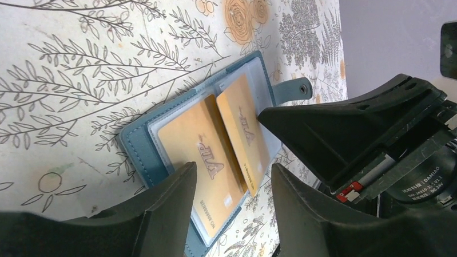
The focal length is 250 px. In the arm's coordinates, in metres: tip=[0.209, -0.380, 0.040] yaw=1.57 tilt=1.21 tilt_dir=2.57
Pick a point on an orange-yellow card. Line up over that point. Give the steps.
Orange-yellow card: at (234, 99)
Going straight down, the gripper lands at: (203, 165)
Offset right in the image ≈ 0.024 m
Offset up in the image ≈ 0.047 m
Image right, in the arm's axes = (cos(yaw), sin(yaw)) = (cos(1.57), sin(1.57)) = (0.001, 1.000)
Image up, in the arm's axes = (-sin(yaw), cos(yaw)) = (-1.000, 0.001)
Move = offset right × image right + offset up × image up = 0.024 × (0.001, 1.000) + 0.047 × (-1.000, 0.001) = (-0.047, 0.024) m
Target = tip + move = (0.209, -0.380) + (-0.047, 0.024) = (0.162, -0.356) m
Distance to move = √((-0.047)² + 0.024²) = 0.053 m
Lined up before the move (within 0.02 m)? 0.053 ≥ 0.02, so no
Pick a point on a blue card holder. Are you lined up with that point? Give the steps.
Blue card holder: at (291, 90)
Going straight down, the gripper lands at: (203, 165)
Offset right in the image ≈ 0.104 m
Offset up in the image ≈ 0.067 m
Image right, in the arm's axes = (cos(yaw), sin(yaw)) = (cos(1.57), sin(1.57)) = (0.001, 1.000)
Image up, in the arm's axes = (-sin(yaw), cos(yaw)) = (-1.000, 0.001)
Move = offset right × image right + offset up × image up = 0.104 × (0.001, 1.000) + 0.067 × (-1.000, 0.001) = (-0.067, 0.104) m
Target = tip + move = (0.209, -0.380) + (-0.067, 0.104) = (0.142, -0.276) m
Distance to move = √((-0.067)² + 0.104²) = 0.124 m
Lined up (within 0.02 m)? 0.124 ≥ 0.02, so no
